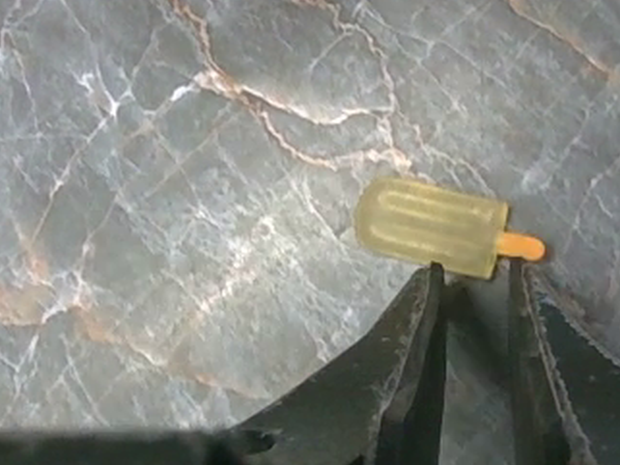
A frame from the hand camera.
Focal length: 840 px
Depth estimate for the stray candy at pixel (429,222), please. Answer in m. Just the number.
0.155
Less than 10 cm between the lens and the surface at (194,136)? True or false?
false
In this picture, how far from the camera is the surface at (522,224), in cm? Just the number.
15.1
